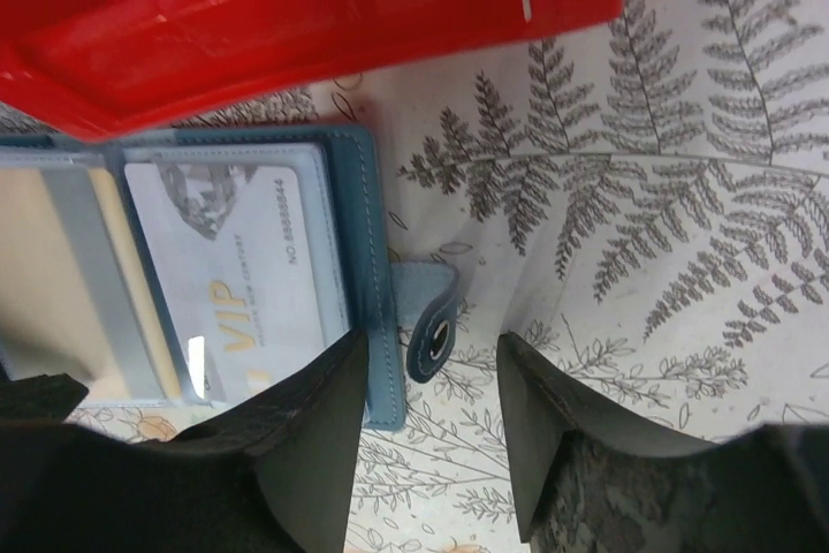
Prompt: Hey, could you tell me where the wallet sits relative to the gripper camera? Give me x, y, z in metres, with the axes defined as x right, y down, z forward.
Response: (-0.082, -0.008, 0.152)

